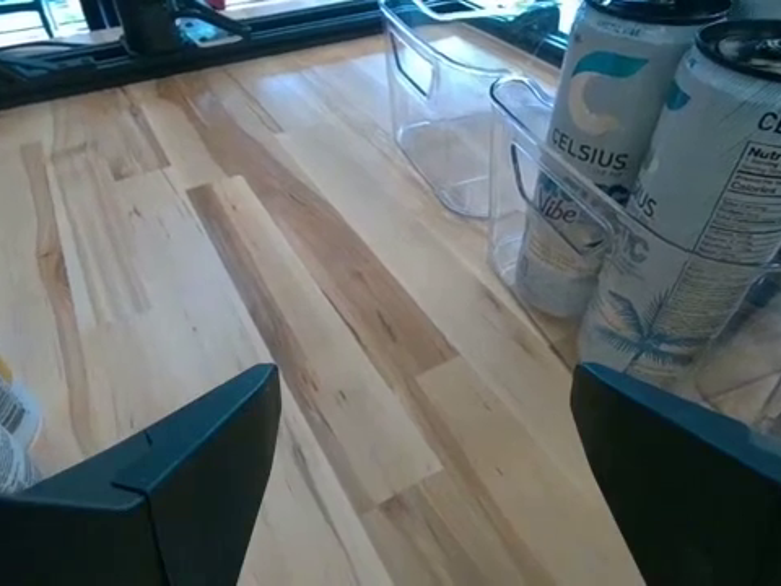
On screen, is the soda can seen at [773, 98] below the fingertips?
no

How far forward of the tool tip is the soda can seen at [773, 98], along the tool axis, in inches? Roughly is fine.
about 3 inches

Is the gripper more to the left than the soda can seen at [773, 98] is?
yes

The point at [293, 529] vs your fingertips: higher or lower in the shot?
lower

